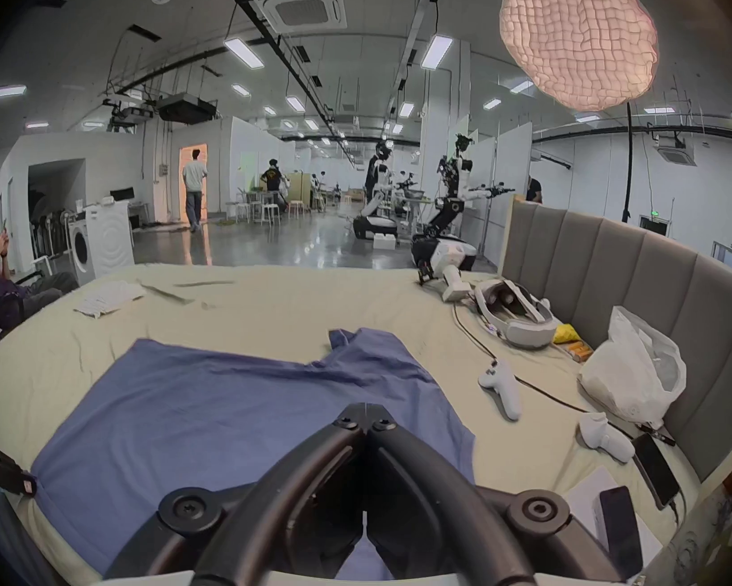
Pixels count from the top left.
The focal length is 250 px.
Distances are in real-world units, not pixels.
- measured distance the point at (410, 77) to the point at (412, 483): 7.6m
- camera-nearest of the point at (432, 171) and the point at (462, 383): the point at (462, 383)
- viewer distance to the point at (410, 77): 5.0m
